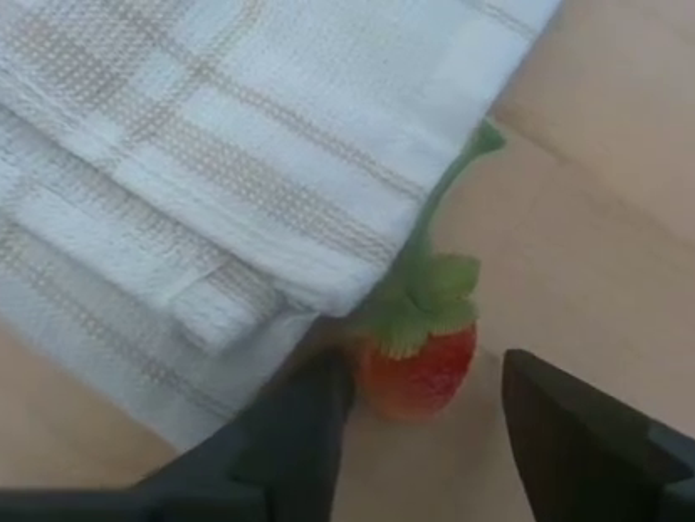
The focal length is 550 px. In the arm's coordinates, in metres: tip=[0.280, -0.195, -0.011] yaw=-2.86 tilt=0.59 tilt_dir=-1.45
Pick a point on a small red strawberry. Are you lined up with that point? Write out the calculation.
Small red strawberry: at (415, 371)
Spot straight below the gripper: (422, 385)
Gap right in the picture ~ -0.004 m
Gap up in the picture ~ 0.002 m
Picture right, in the arm's axes = (cos(yaw), sin(yaw)) = (cos(-2.86), sin(-2.86)) = (-0.961, -0.278)
Picture up, in the arm's axes = (-sin(yaw), cos(yaw)) = (0.278, -0.961)
Move = gap right * picture right + gap up * picture up = -0.004 * (-0.961, -0.278) + 0.002 * (0.278, -0.961) = (0.004, -0.001) m
Goal = tip + move = (0.280, -0.195) + (0.004, -0.001) = (0.284, -0.196) m
Length of the move = sqrt(0.004**2 + (-0.001)**2) = 0.004 m
Lined up (within 0.02 m)? 0.004 < 0.02, so yes
